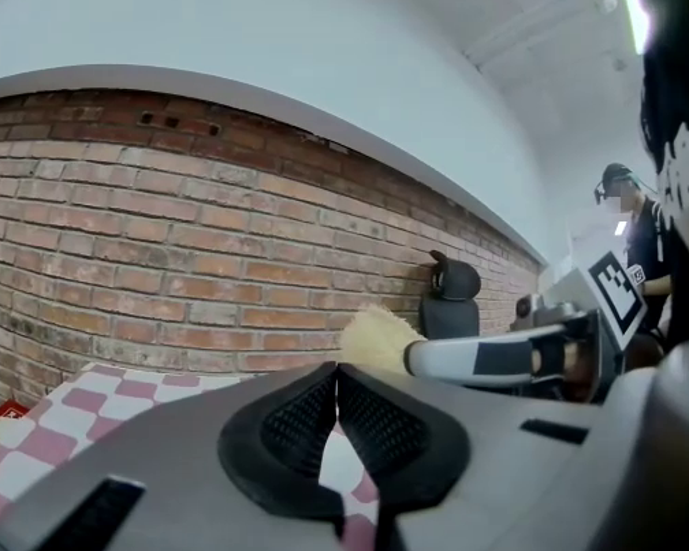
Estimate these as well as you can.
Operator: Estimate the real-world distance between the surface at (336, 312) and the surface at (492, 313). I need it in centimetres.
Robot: 113.9 centimetres
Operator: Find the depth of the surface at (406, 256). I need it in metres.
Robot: It's 0.746 metres away.
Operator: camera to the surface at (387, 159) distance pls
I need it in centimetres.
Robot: It's about 60.3 centimetres away.
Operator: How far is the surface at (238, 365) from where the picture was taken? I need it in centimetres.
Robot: The surface at (238, 365) sits about 46.3 centimetres away.
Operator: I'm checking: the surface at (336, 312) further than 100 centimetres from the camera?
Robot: No.
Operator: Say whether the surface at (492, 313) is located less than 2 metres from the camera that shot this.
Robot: Yes.
